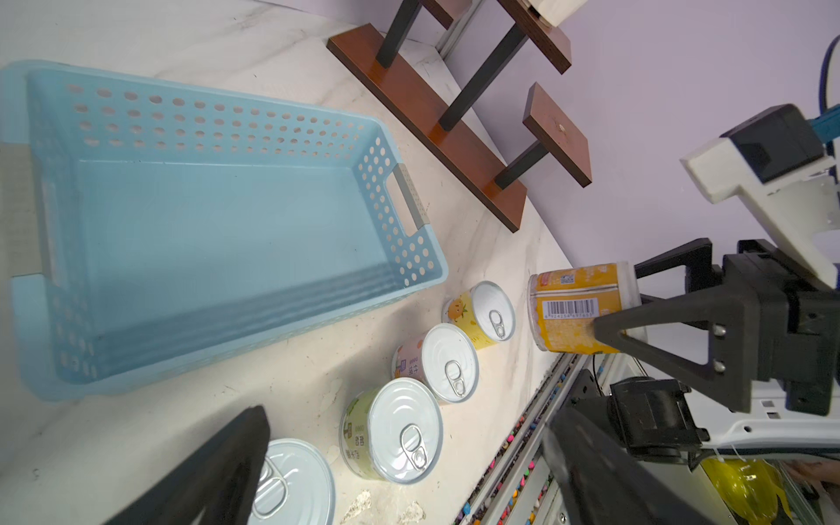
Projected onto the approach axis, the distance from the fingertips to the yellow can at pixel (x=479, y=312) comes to 9.1 in.
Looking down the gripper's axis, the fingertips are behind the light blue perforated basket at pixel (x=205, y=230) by 7.9 in.
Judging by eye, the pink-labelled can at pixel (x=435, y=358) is 11.7 in from the camera.
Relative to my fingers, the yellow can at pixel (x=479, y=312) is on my right.
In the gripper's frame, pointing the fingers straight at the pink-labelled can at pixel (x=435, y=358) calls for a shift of 0.9 in to the right and 5.1 in down.
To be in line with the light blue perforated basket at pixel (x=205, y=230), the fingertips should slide 7.8 in to the left.
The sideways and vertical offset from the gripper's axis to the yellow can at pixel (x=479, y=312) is 3.2 in to the right and 5.1 in down.
